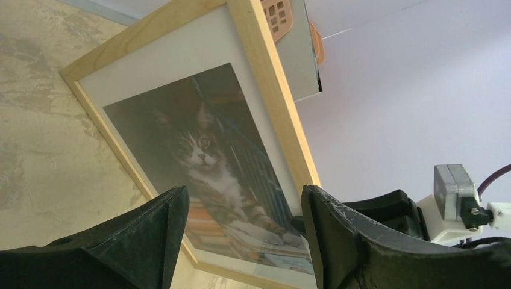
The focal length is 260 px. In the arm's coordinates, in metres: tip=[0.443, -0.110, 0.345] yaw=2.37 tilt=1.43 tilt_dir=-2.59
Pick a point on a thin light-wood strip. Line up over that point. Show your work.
Thin light-wood strip: at (247, 13)
Where the gripper would land: (3, 230)
Error right in the image ≈ -0.014 m, after correcting for the viewing angle (in raw pixels, the point is right of the landing spot)
Error up in the image ≈ 0.131 m
Image right, in the arm's axes = (cos(yaw), sin(yaw)) = (cos(2.37), sin(2.37)) = (-0.717, 0.697)
Image up, in the arm's axes = (-sin(yaw), cos(yaw)) = (-0.697, -0.717)
Move = error right × image right + error up × image up = -0.014 × (-0.717, 0.697) + 0.131 × (-0.697, -0.717) = (-0.081, -0.104) m
Target = tip + move = (0.443, -0.110) + (-0.081, -0.104) = (0.362, -0.214) m
Distance to move = √((-0.081)² + (-0.104)²) = 0.132 m
Lined up before moving (within 0.02 m)? 0.132 ≥ 0.02, so no
